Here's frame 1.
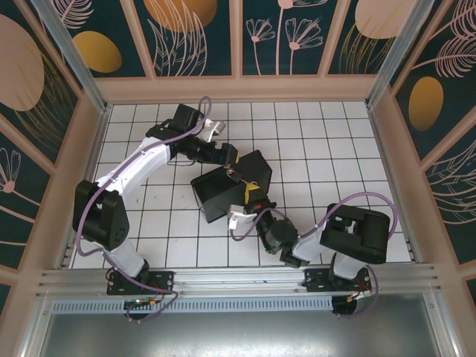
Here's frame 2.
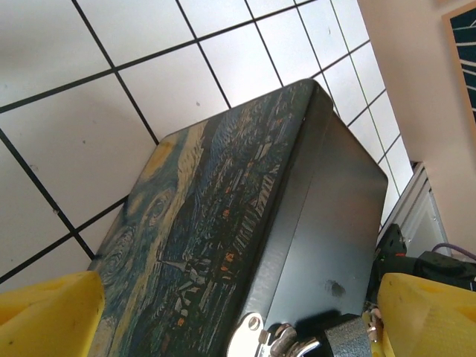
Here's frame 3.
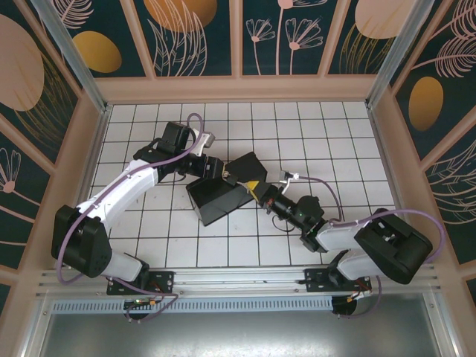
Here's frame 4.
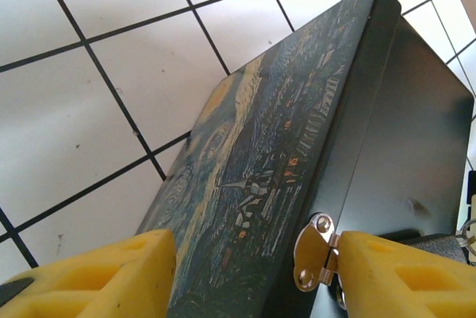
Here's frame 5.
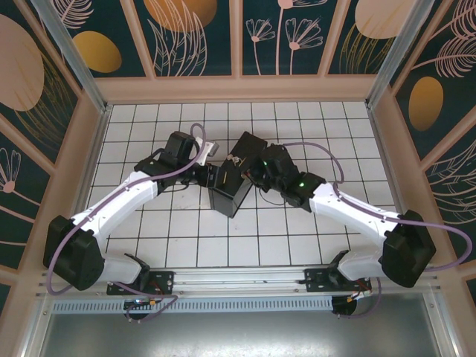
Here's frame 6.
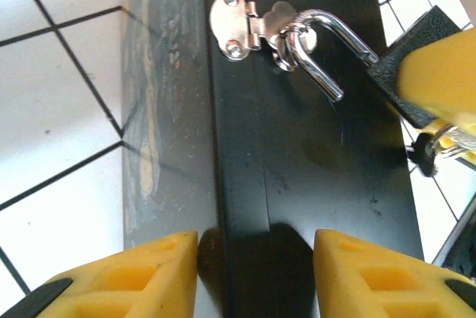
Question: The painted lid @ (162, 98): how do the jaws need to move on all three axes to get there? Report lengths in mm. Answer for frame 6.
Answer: 40 millimetres left, then 25 millimetres up, then 56 millimetres forward

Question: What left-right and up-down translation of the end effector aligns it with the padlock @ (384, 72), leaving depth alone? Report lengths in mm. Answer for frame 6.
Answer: 42 millimetres right, then 44 millimetres up

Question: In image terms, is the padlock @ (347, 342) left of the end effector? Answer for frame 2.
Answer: no

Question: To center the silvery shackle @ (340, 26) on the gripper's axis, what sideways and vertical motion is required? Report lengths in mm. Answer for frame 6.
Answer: 29 millimetres right, then 56 millimetres up

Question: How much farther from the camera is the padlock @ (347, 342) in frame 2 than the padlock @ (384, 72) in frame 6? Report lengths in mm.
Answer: 25 millimetres

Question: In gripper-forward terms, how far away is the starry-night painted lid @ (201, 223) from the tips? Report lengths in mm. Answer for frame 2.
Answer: 54 millimetres

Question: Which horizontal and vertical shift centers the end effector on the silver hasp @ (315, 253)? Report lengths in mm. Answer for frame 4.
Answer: 18 millimetres right, then 5 millimetres down

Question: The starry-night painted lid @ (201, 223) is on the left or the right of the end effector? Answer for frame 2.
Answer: left

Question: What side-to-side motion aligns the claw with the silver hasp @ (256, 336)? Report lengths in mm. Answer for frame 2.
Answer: 6 millimetres right

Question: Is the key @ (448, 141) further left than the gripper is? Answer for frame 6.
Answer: no

